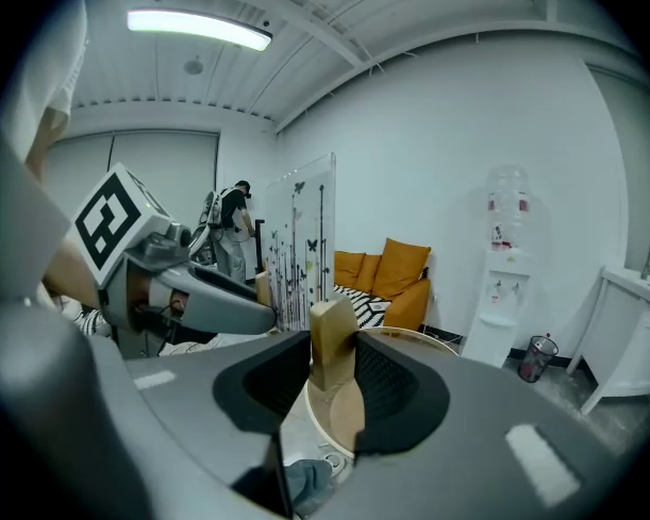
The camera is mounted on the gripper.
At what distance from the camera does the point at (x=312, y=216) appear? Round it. It's 0.11 meters away.
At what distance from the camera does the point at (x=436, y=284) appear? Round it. It's 1.07 meters away.
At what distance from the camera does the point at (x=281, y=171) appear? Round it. It's 2.45 meters away.
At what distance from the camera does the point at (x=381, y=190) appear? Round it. It's 1.29 meters away.
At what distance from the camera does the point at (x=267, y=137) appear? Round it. It's 2.23 meters away.
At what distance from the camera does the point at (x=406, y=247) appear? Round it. It's 1.15 meters away.
